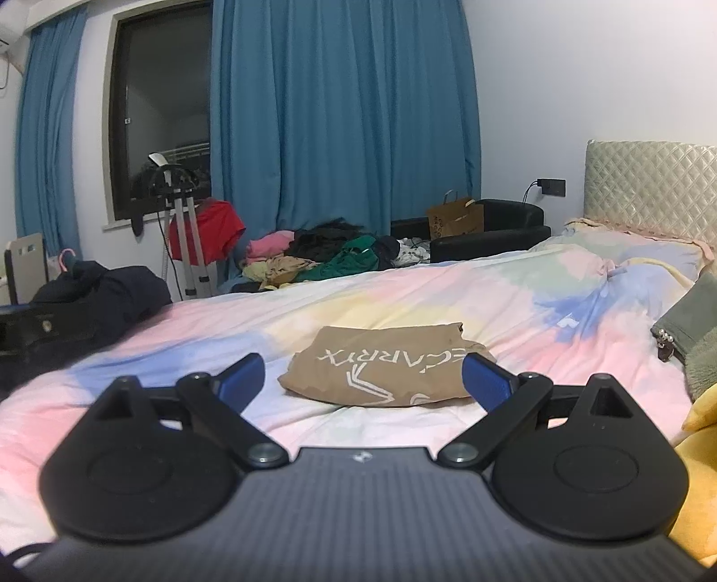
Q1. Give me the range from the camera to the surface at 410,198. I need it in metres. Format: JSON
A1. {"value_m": 1.97}

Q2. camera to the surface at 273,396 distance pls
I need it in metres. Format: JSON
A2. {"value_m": 0.46}

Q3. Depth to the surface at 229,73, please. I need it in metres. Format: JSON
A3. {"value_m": 1.49}

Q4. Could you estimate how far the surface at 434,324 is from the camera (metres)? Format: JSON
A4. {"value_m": 0.63}

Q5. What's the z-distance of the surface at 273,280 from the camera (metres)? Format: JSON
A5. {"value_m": 1.44}

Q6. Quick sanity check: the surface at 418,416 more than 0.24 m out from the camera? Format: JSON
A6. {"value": true}

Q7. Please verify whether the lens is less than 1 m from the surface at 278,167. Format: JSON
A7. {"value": false}

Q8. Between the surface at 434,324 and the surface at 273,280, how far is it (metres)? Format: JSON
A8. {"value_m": 0.98}

